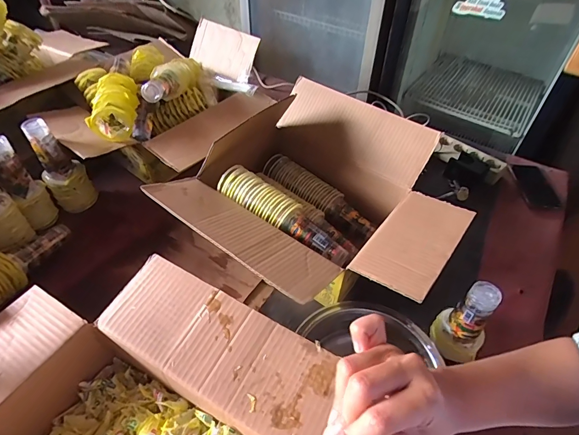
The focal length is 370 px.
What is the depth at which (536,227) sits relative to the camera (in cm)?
86.9

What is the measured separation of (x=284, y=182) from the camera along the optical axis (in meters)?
0.796

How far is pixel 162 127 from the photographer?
2.877 feet

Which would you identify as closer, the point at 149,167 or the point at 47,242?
the point at 47,242

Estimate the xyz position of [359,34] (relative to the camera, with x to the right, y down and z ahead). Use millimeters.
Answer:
(224, -588, 1173)

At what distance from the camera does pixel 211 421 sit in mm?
454

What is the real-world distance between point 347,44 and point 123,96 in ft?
2.591

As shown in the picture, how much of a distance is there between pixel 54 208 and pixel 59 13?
2.903 ft

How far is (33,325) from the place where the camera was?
47.1cm

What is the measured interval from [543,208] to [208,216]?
77.3 cm

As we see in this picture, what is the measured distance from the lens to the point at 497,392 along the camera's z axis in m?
0.291

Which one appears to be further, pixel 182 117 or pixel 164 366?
pixel 182 117

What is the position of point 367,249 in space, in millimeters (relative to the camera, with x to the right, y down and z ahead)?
(124, 52, 582)

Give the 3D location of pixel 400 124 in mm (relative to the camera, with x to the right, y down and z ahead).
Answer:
(215, -180, 708)

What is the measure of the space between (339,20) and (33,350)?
1235mm

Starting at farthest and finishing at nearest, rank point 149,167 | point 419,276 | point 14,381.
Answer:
point 149,167 > point 419,276 > point 14,381

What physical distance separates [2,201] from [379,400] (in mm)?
732

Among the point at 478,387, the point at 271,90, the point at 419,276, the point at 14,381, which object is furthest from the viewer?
the point at 271,90

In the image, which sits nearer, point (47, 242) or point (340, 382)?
point (340, 382)

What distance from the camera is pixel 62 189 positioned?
0.757 metres

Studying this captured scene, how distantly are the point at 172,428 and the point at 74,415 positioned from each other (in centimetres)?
14.9

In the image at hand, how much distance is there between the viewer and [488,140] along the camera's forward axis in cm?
125.1

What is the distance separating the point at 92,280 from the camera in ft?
2.286
